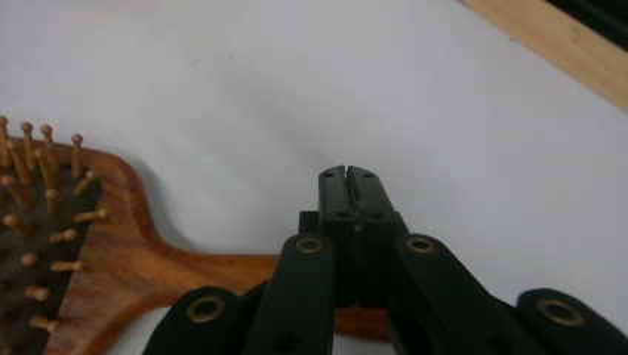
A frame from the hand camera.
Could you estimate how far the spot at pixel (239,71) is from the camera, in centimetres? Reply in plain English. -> Looking through the camera, the spot at pixel (239,71) is about 15.7 centimetres away.
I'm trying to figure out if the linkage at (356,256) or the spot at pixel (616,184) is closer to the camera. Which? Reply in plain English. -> Of the linkage at (356,256) and the spot at pixel (616,184), nearest the camera position is the linkage at (356,256).
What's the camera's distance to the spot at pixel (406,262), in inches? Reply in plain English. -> The spot at pixel (406,262) has a depth from the camera of 2.5 inches.
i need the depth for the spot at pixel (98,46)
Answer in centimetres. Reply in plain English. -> The spot at pixel (98,46) is at a depth of 15.0 centimetres.
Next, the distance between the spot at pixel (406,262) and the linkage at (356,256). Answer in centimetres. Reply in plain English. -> In the real scene, the spot at pixel (406,262) and the linkage at (356,256) are separated by 1.5 centimetres, point to point.
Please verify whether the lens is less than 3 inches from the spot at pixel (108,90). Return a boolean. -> False
